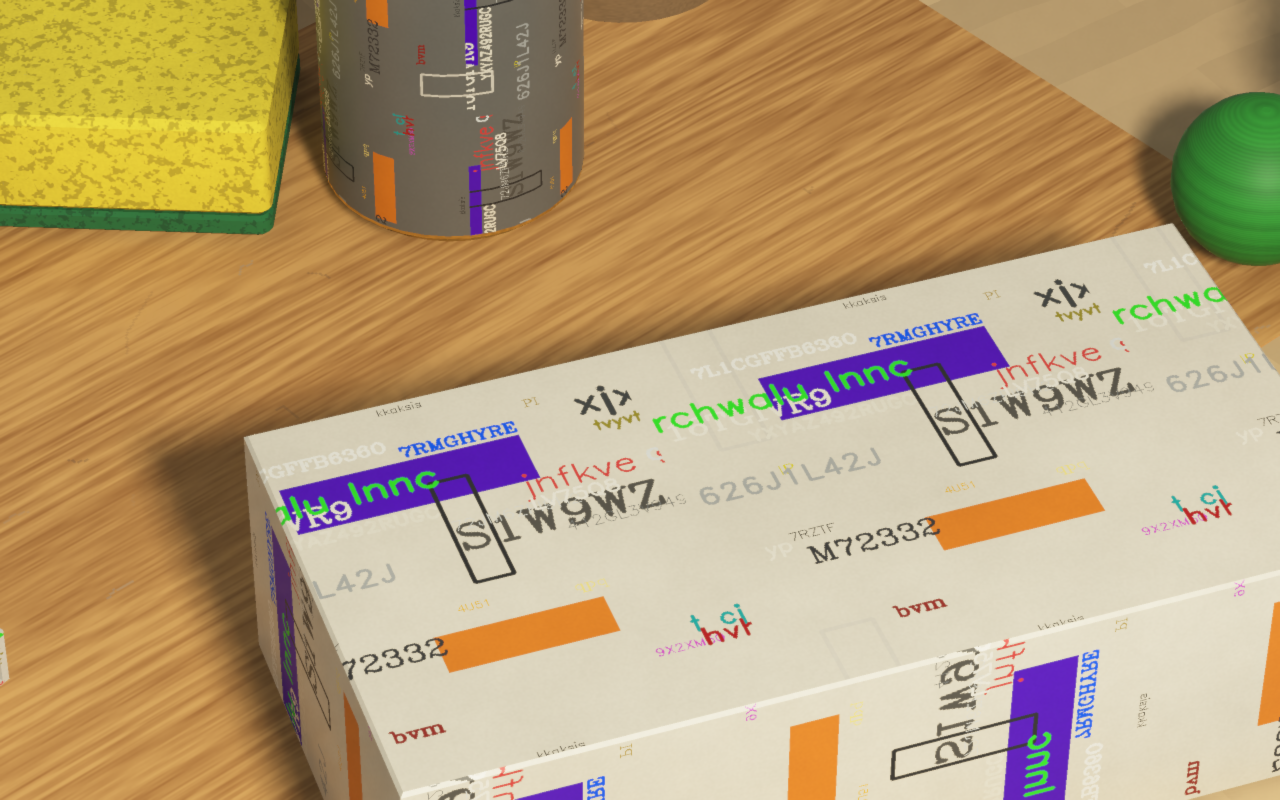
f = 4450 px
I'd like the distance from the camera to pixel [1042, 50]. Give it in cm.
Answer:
Roughly 117.0 centimeters
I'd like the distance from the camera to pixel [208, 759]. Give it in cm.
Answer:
Roughly 97.5 centimeters
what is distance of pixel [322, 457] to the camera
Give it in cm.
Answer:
Roughly 95.3 centimeters
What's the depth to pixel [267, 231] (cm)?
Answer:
Roughly 111.0 centimeters
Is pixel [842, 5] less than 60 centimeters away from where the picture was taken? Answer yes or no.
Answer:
No
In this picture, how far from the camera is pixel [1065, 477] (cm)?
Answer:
Roughly 95.0 centimeters
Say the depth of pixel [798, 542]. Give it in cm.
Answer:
Roughly 93.4 centimeters
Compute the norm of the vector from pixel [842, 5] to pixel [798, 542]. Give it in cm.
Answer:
Roughly 28.5 centimeters
